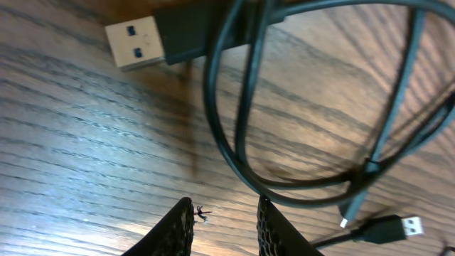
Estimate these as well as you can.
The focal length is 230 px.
the plug at (133, 35) left-right relation to gripper	Left
wrist image vertical delta from the tool axis to the plug at (133, 35)	Up: 0.067 m
